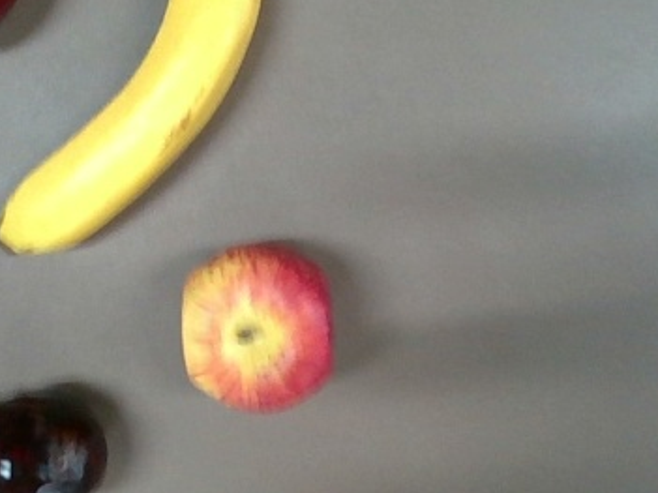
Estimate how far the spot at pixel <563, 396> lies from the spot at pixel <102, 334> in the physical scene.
Looks like 23.0 cm.
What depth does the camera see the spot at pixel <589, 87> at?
Maybe 33.9 cm.
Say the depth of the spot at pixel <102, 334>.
It's 35.4 cm away.
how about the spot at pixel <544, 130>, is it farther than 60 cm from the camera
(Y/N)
N.
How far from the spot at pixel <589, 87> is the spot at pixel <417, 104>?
Estimated: 7.9 cm.
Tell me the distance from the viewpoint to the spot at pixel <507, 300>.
Roughly 35.1 cm from the viewpoint.
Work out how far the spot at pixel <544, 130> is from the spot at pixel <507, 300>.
About 8.2 cm.
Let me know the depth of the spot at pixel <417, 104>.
The spot at pixel <417, 104> sits about 34.0 cm away.
